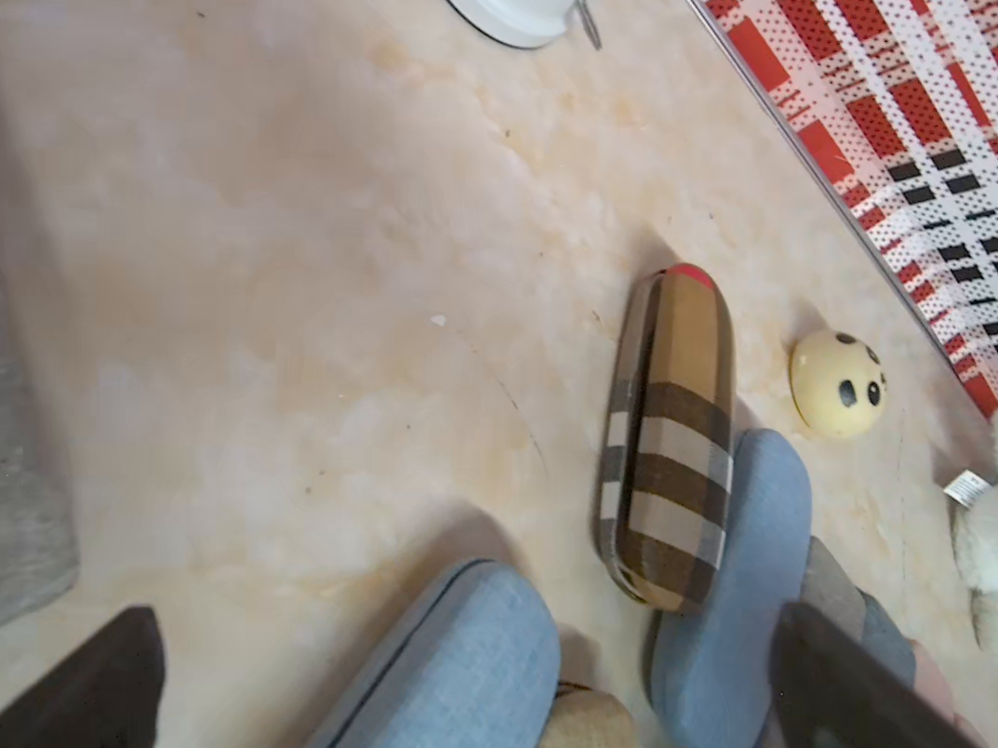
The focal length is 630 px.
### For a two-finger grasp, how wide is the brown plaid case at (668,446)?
0.058 m

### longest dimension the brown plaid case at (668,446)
0.153 m

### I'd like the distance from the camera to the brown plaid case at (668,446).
0.281 m

